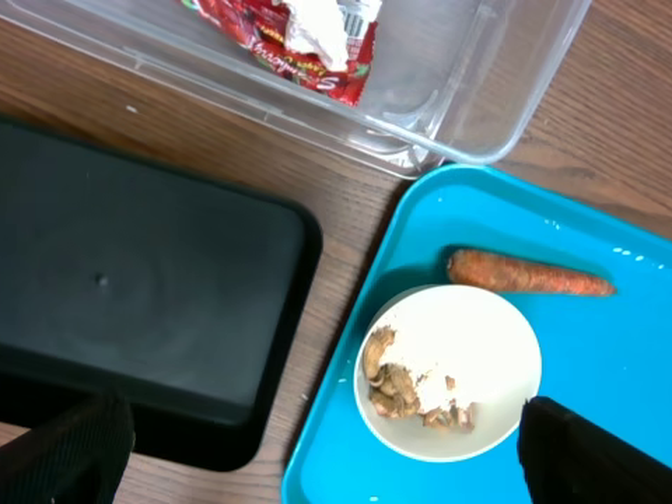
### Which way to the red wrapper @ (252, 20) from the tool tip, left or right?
left

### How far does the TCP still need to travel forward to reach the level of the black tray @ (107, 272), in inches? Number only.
7.9

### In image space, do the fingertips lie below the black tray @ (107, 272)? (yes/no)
Yes

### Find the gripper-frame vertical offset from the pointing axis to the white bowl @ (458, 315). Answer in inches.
down 4.0

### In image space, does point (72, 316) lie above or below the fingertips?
Above

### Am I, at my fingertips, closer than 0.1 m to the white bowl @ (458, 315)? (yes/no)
No

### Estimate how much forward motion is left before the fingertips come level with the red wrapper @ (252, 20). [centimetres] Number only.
20.9

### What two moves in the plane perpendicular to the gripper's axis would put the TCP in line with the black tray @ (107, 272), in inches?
left 5.9, down 3.0

